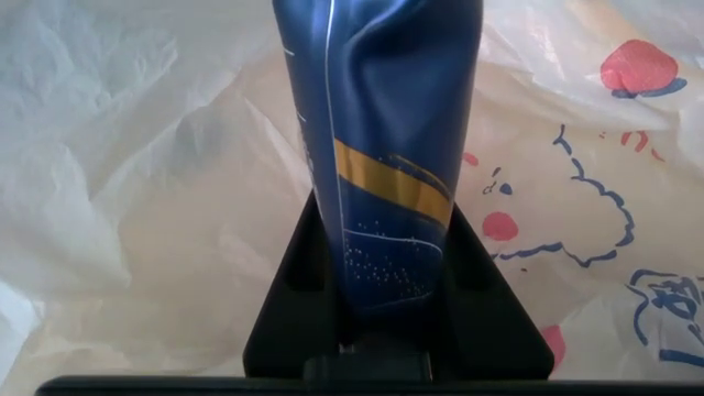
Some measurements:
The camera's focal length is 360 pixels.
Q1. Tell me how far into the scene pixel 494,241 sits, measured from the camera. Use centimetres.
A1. 16.8

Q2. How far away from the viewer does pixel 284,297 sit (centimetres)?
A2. 7.6

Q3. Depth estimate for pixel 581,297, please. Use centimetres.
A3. 14.2

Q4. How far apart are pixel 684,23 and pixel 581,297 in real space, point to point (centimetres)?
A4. 11.1

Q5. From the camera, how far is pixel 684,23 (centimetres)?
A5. 13.5

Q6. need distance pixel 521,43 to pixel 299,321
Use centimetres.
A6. 15.2

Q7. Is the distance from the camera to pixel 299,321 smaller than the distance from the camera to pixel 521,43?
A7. yes

